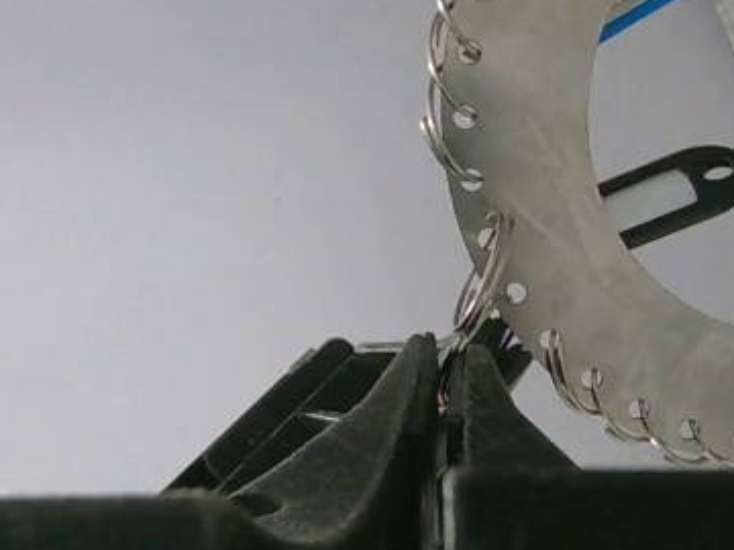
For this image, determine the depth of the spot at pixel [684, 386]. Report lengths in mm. I'd say 170 millimeters.
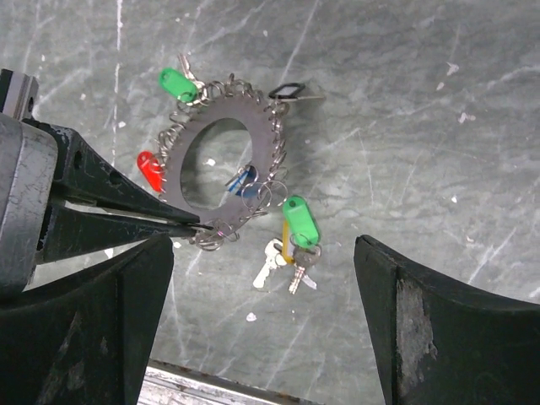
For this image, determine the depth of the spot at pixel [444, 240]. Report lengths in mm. I'd say 281 millimeters.
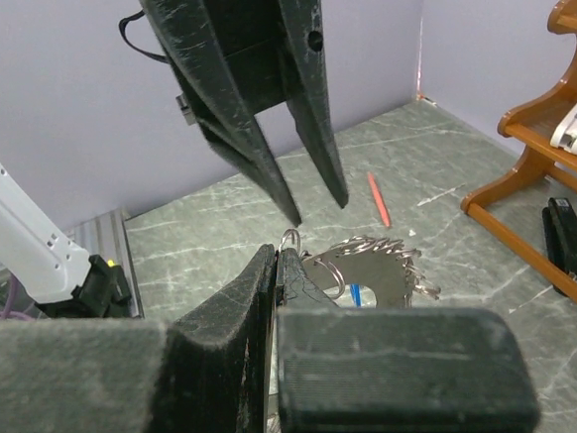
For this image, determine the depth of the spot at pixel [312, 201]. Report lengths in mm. I'd say 718 millimeters.
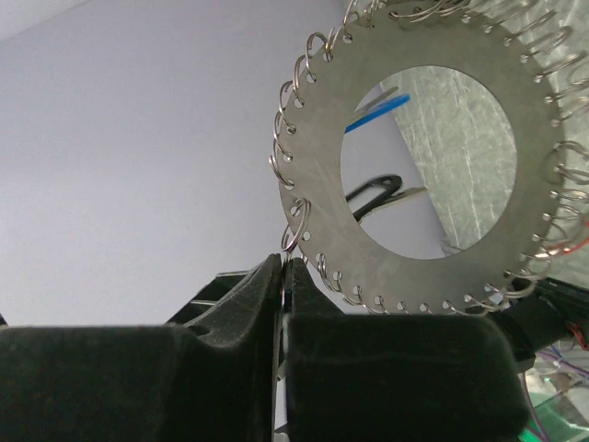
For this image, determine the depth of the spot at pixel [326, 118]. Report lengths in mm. I'd say 158 millimeters.
